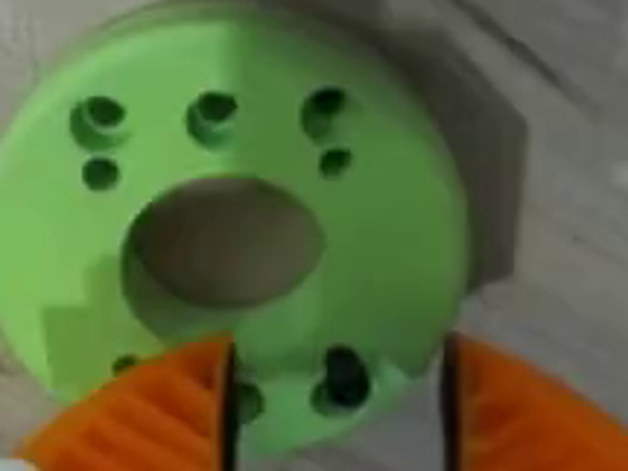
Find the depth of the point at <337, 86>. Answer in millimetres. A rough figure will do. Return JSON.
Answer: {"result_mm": 177}
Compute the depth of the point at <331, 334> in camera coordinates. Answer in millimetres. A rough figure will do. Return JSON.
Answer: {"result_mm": 198}
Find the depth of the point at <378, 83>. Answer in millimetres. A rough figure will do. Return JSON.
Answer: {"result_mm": 179}
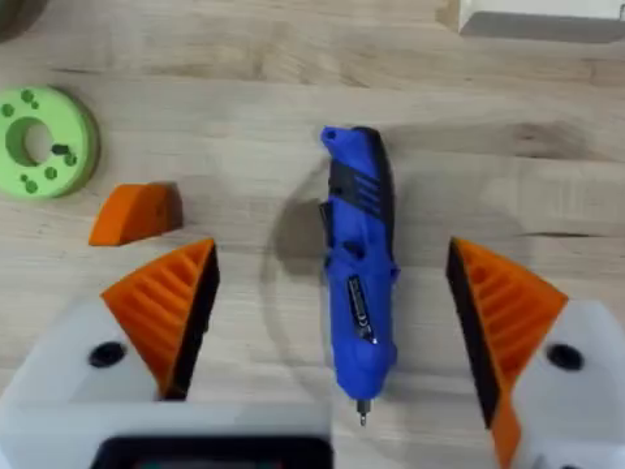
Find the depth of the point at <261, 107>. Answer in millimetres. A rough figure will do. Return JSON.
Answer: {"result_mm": 374}
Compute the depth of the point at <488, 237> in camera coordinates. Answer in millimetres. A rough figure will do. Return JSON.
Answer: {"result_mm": 371}
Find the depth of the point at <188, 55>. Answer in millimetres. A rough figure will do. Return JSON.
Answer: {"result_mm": 373}
